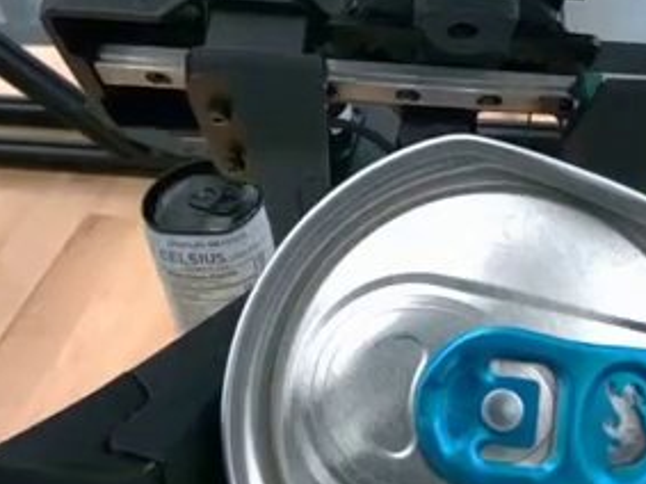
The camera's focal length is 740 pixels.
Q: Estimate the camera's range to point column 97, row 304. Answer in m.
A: Close to 0.513 m.
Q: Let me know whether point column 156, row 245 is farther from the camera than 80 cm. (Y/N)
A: N
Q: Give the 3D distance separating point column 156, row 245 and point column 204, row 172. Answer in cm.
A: Just about 4.2 cm.
